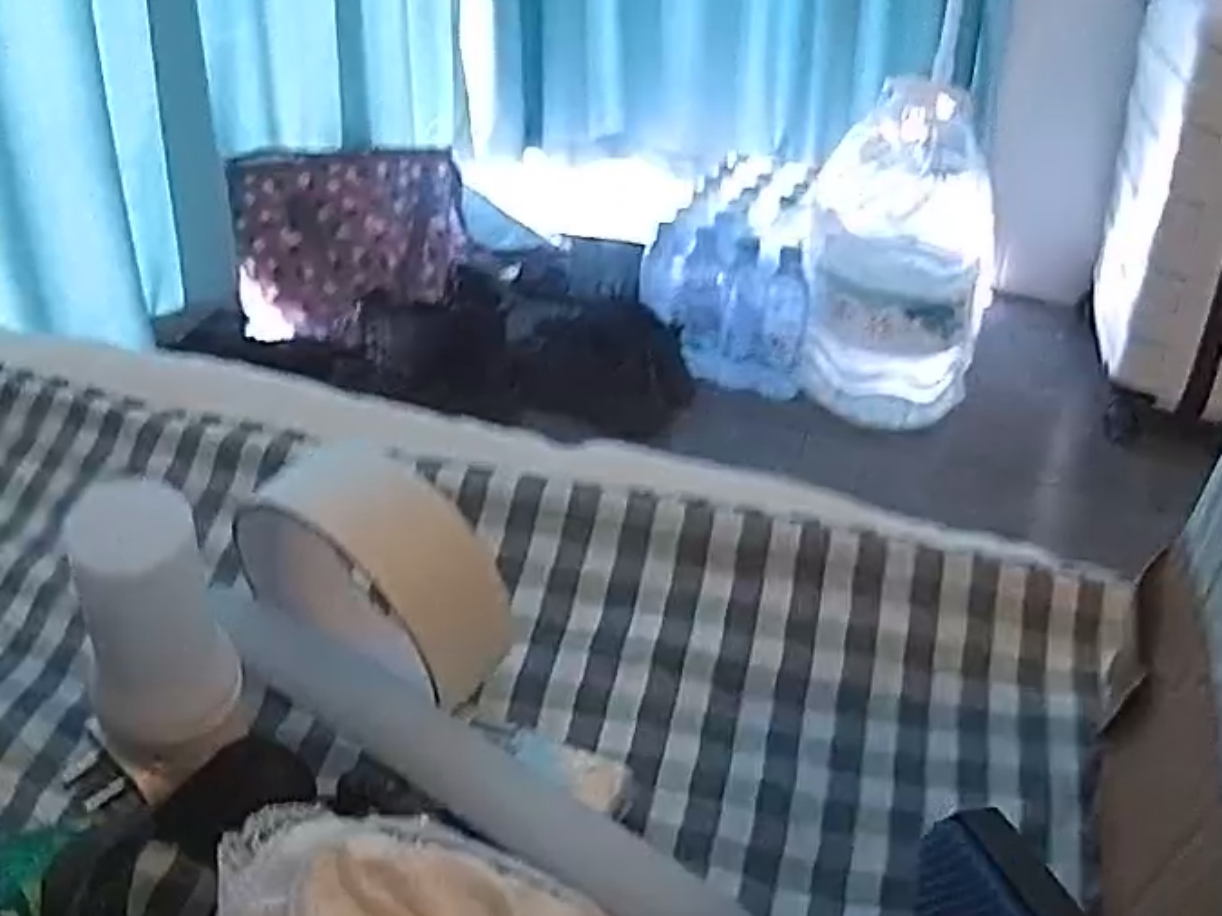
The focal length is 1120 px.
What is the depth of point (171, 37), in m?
1.246
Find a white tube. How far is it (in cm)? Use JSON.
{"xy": [355, 696], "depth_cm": 28.8}
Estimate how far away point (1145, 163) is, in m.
1.322
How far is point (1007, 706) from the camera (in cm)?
29.7
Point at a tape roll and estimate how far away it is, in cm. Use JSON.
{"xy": [355, 540], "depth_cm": 26.8}
